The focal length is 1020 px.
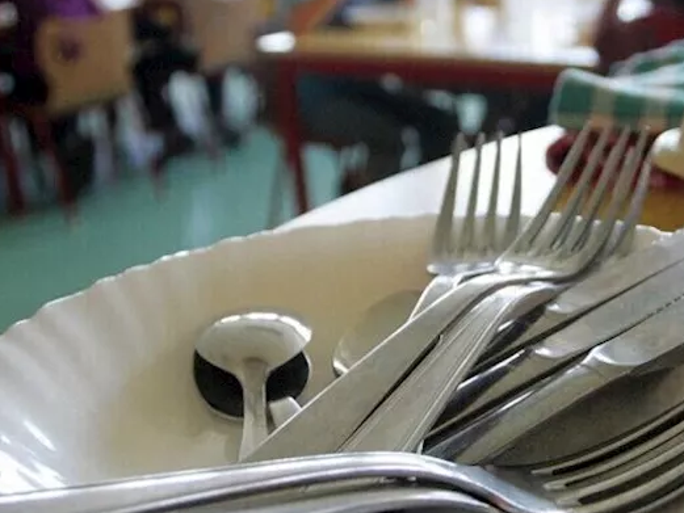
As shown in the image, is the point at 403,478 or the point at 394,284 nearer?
the point at 403,478

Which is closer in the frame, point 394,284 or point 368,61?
point 394,284

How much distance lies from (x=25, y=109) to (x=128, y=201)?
426 mm

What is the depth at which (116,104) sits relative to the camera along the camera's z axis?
3560 millimetres

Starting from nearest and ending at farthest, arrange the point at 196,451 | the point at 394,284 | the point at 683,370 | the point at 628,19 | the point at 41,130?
the point at 683,370, the point at 196,451, the point at 394,284, the point at 628,19, the point at 41,130

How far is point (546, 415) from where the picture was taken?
33 cm

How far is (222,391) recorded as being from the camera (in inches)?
16.4

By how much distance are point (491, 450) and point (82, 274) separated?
2.48 m

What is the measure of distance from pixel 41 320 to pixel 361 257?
6.1 inches

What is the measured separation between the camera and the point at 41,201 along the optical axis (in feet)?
11.3

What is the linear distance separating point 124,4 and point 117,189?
2.12ft

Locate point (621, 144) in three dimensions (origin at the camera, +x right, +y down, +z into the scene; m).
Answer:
(0.15, -0.06, 0.53)

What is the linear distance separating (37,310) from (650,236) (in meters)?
0.27

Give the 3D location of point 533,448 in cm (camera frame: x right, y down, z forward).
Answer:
(6, 6, 33)

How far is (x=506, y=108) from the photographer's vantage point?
8.23 feet

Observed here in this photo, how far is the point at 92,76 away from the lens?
9.98ft

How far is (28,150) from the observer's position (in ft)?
13.4

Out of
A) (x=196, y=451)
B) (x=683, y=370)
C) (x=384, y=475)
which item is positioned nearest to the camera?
(x=384, y=475)

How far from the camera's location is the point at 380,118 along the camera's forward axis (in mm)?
2436

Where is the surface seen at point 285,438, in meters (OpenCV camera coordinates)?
(-0.02, 0.06, 0.32)

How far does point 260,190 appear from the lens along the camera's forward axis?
3.35 meters

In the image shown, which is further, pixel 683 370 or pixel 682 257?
pixel 682 257

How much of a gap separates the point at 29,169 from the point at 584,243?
360 centimetres
